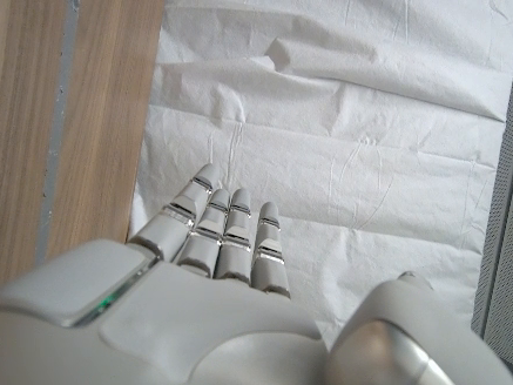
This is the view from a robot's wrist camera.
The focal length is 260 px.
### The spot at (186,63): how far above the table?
It's 0.060 m up.

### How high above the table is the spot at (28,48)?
Its height is 0.000 m.

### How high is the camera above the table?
It's 0.195 m up.

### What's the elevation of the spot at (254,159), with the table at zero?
It's 0.231 m up.

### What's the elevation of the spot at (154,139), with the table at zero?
It's 0.023 m up.

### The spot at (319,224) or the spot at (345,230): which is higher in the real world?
The spot at (345,230) is higher.

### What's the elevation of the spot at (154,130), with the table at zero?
Its height is 0.020 m.

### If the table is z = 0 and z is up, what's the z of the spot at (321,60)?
It's 0.338 m up.

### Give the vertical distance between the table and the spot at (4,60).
It's 0.000 m up.

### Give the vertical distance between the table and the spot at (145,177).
It's 0.017 m up.

